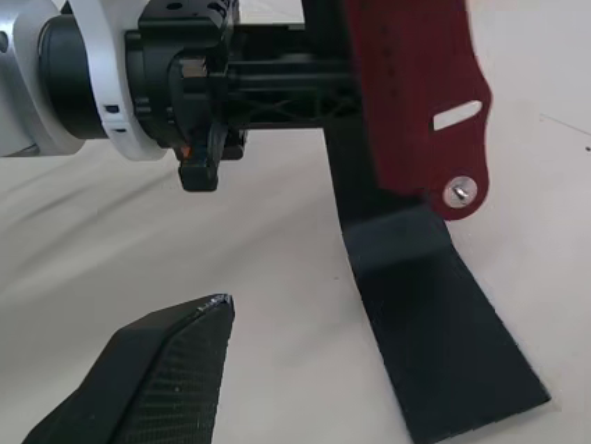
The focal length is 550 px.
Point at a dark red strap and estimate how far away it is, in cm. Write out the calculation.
Location: (419, 71)
Edges: (359, 77), (473, 53)
Apparent size = sqrt((473 - 359)^2 + (77 - 53)^2) = 116 px
Physical size ≈ 3.3 cm
Distance = focal length * physical size / apparent size = 550 * 3.3 / 116 = 15.6 cm
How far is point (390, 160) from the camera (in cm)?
16.8
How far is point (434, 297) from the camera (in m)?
0.238
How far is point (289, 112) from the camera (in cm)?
20.0
